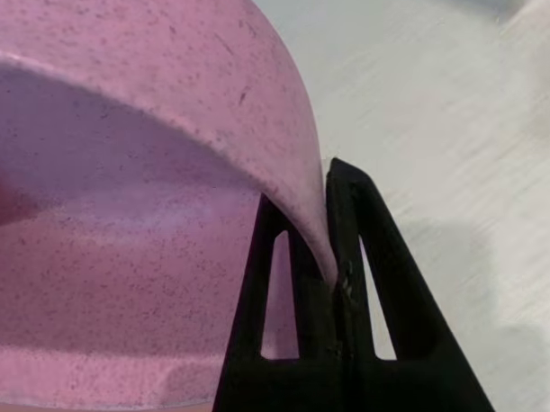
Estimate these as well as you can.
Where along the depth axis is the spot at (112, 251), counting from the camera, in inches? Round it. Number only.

7

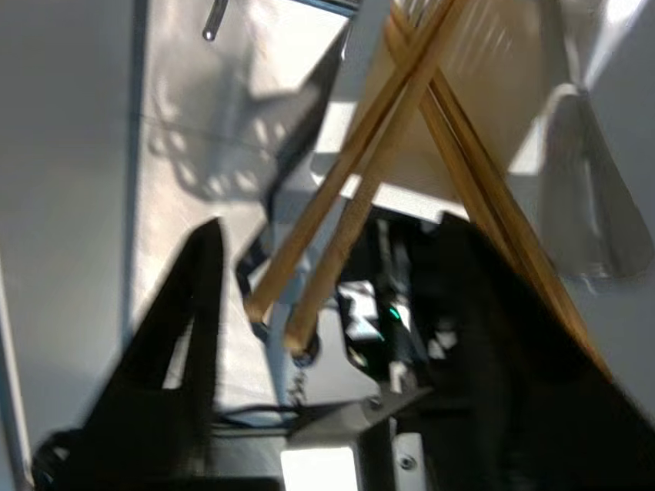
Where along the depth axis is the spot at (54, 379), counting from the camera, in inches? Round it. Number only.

22

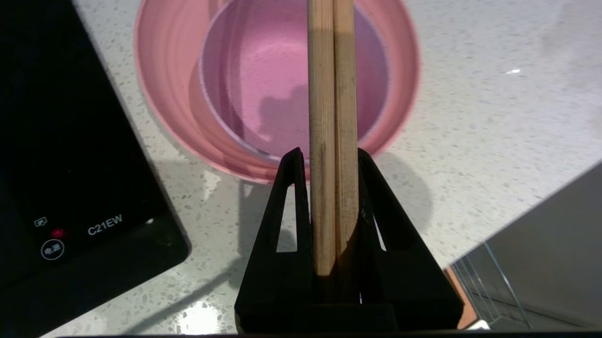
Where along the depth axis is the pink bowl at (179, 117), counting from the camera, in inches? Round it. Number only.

8

